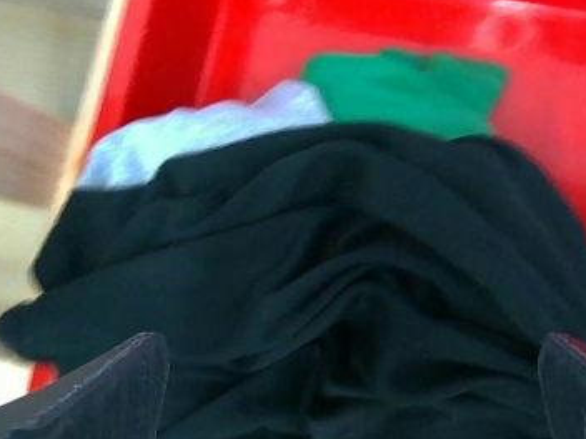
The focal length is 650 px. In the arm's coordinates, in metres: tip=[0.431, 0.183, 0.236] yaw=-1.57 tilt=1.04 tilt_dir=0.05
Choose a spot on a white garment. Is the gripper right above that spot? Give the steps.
White garment: pixel (129, 157)
Spot straight below the gripper: (372, 357)
Error right in the picture ≈ -0.109 m
Error up in the picture ≈ 0.090 m
Picture right, in the arm's axes = (cos(yaw), sin(yaw)) = (cos(-1.57), sin(-1.57)) = (0.001, -1.000)
Picture up, in the arm's axes = (-sin(yaw), cos(yaw)) = (1.000, 0.001)
Move = error right · picture right + error up · picture up = -0.109 · (0.001, -1.000) + 0.090 · (1.000, 0.001) = (0.090, 0.109) m
Target = tip + move = (0.431, 0.183) + (0.090, 0.109) = (0.521, 0.292) m
Distance to move = √(0.090² + 0.109²) = 0.141 m
Lined up (within 0.02 m)? 0.141 ≥ 0.02, so no
